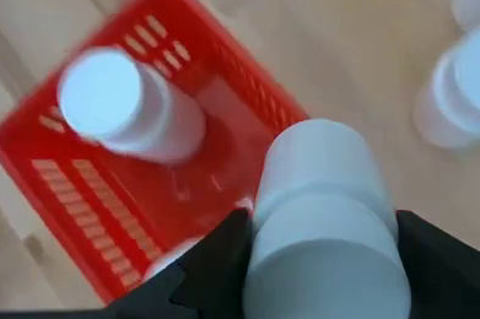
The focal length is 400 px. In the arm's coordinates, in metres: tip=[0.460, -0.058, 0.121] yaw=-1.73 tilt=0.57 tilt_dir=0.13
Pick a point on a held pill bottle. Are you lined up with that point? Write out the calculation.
Held pill bottle: at (323, 257)
Going straight down, the gripper lands at: (323, 228)
Gap right in the image ≈ 0.003 m
Gap up in the image ≈ -0.007 m
Image right, in the arm's axes = (cos(yaw), sin(yaw)) = (cos(-1.73), sin(-1.73)) = (-0.159, -0.987)
Image up, in the arm's axes = (-sin(yaw), cos(yaw)) = (0.987, -0.159)
Move = gap right × image right + gap up × image up = 0.003 × (-0.159, -0.987) + (-0.007) × (0.987, -0.159) = (-0.007, -0.002) m
Target = tip + move = (0.460, -0.058) + (-0.007, -0.002) = (0.453, -0.060) m
Distance to move = √((-0.007)² + (-0.002)²) = 0.007 m
Lined up (within 0.02 m)? 0.007 < 0.02, so yes
